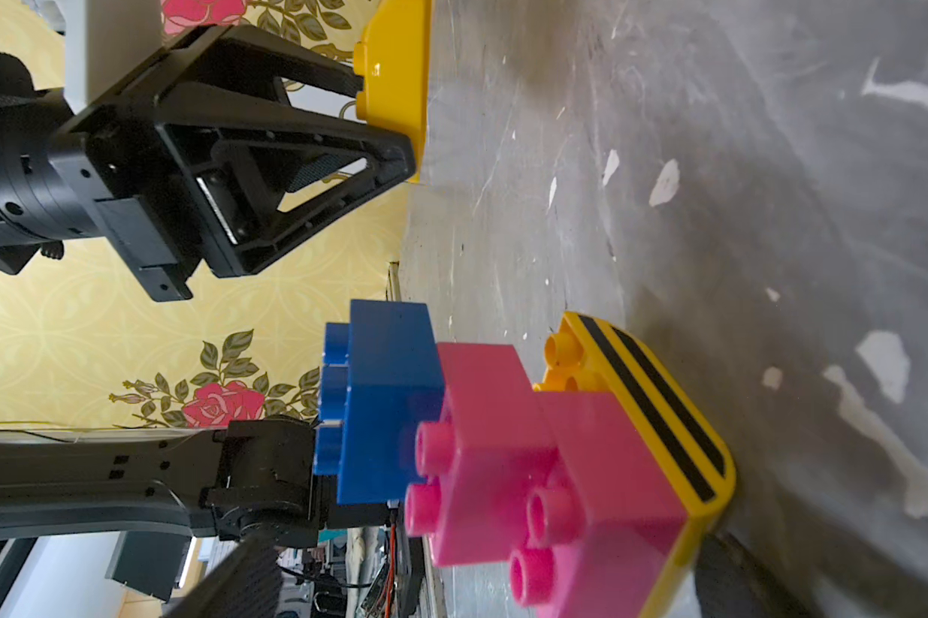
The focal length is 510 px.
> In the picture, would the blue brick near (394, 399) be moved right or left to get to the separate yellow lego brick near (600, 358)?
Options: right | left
right
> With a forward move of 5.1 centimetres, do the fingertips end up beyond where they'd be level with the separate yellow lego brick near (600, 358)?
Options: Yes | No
Yes
